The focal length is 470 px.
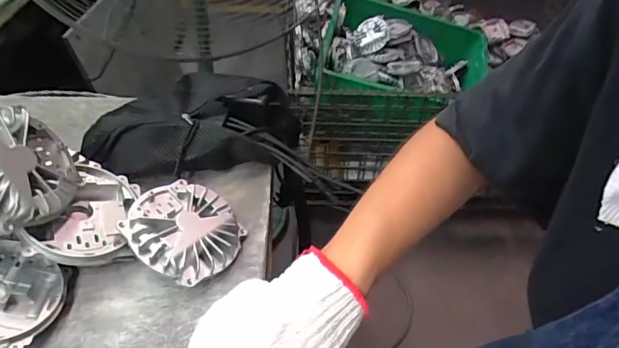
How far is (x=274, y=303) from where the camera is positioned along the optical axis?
321 mm

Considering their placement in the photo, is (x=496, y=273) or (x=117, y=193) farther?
(x=496, y=273)

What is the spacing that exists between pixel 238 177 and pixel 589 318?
39.5cm

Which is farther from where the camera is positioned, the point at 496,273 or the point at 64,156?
the point at 496,273

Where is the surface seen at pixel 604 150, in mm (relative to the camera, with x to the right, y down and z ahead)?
(182, -15, 288)

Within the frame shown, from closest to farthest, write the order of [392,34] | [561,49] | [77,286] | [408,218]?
[561,49] < [408,218] < [77,286] < [392,34]

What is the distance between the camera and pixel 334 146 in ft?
4.730

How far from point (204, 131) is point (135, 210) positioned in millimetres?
137

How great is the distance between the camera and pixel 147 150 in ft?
1.764

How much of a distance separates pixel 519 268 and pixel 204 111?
4.350 ft

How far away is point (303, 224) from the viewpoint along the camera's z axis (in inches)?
32.93

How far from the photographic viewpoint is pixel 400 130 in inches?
58.16

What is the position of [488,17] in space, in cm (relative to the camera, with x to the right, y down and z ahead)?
(83.5, -73.2, 218.2)

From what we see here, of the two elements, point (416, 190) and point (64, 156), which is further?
point (64, 156)

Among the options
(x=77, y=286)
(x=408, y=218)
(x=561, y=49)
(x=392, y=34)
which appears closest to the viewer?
(x=561, y=49)

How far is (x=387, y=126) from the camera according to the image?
144.4 centimetres

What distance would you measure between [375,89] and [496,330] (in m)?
0.894

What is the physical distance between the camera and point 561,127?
1.070ft

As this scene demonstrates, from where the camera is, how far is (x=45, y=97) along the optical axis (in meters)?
0.702

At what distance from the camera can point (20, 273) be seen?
1.391 ft

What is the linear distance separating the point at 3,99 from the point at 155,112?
26.6cm

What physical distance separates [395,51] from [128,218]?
1262mm

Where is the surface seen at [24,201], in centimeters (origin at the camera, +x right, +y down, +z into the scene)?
(-23.5, 2.3, 38.5)
